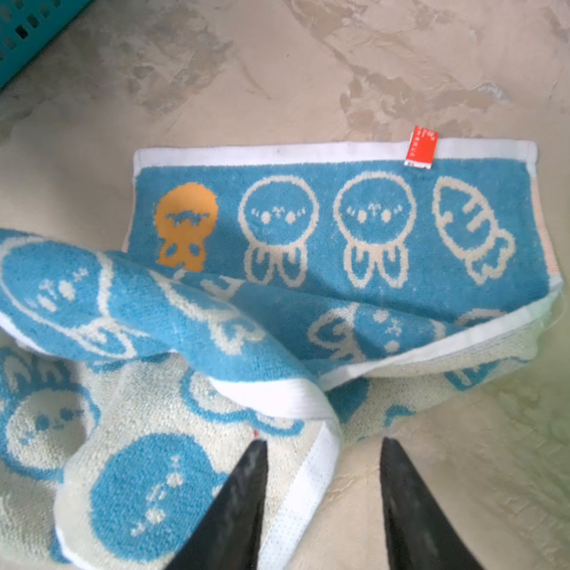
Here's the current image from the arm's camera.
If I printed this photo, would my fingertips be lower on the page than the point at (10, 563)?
No.

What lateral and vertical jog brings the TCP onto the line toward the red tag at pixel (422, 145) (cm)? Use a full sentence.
For the TCP to aim directly at the red tag at pixel (422, 145), the required in-plane correction is 6.3 cm right and 6.8 cm up.

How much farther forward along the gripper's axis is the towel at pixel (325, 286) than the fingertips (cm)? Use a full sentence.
Counting only the direction the gripper points, the towel at pixel (325, 286) is ahead of the jaw tips by 10.5 cm.

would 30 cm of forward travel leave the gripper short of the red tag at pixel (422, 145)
No

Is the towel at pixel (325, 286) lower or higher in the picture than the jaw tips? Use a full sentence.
In the picture, the towel at pixel (325, 286) appears higher than the jaw tips.

